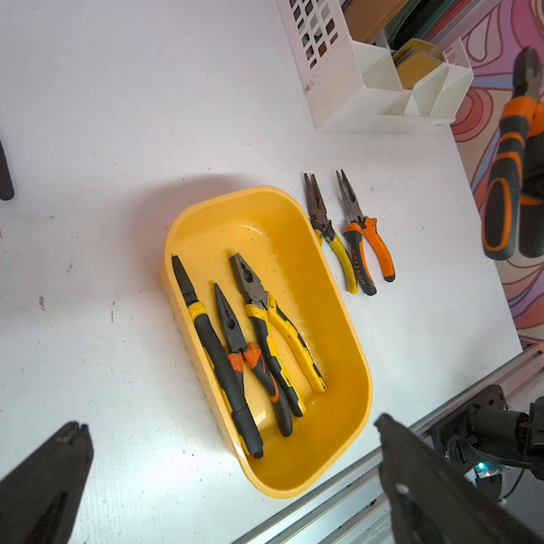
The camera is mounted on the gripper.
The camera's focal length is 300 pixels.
Determine the left-right offset of the shallow yellow plastic storage box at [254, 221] from the fingertips. (Unit: centimeters) Right: 2.9 cm
Would the gripper have to move left or right to meet the yellow-and-black-handled steel combination pliers at [311, 189]? Right
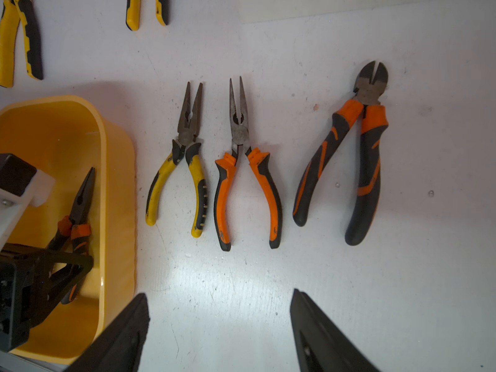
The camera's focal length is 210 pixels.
Determine the left-right offset of the yellow-handled pliers at [186, 148] from the fingertips. (Unit: centimeters) Left: 4.6 cm
Would the gripper have to move left or right to meet the orange-and-black pliers at [370, 88]? Right
